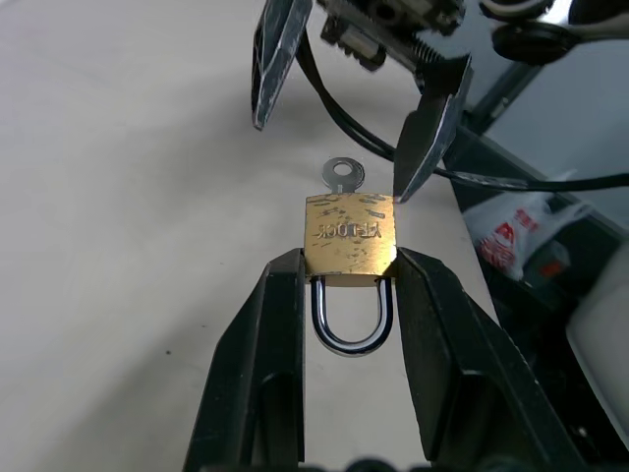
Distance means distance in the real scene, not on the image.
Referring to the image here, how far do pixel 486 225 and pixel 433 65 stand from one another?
0.77 metres

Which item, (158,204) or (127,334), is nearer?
(127,334)

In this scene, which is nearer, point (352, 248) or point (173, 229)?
point (352, 248)

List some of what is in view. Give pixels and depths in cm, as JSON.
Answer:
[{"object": "padlock", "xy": [349, 235], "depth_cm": 9.7}]

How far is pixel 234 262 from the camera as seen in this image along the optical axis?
199 millimetres

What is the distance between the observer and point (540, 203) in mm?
829

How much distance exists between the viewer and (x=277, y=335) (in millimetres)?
67

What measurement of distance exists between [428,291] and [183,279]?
0.13 m

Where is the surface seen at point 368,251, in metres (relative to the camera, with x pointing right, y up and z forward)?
(0.013, -0.003, 0.094)

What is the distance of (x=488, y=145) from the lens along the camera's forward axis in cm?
94.2

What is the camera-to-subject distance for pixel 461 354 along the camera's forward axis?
61 mm

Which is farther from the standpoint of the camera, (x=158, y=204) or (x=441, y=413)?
(x=158, y=204)

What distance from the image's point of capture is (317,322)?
93 mm

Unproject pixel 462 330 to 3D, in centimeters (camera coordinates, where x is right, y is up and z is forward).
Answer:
(2.5, -1.6, 6.5)

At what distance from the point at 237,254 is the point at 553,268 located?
83.7 cm

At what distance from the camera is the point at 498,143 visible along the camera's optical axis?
93.7 cm

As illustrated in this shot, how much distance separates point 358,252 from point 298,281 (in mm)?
19

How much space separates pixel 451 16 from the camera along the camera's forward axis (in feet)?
0.54
